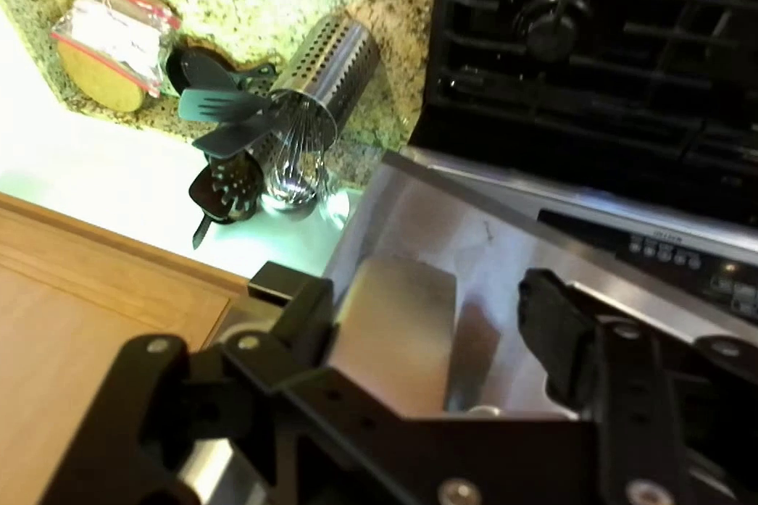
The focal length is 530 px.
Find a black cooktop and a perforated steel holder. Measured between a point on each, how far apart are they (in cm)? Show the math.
Black cooktop: pixel (614, 92), depth ≈ 73.9 cm
Perforated steel holder: pixel (330, 68), depth ≈ 76.7 cm
Difference in the image plane ≈ 39.5 cm
Depth difference = 76.7 − 73.9 = 2.8 cm
Distance = √(difference in the image plane² + depth difference²) = √(39.5² + 2.8²) = 39.6 cm
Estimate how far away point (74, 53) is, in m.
1.018
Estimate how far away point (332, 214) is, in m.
0.818
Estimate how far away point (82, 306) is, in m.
0.510
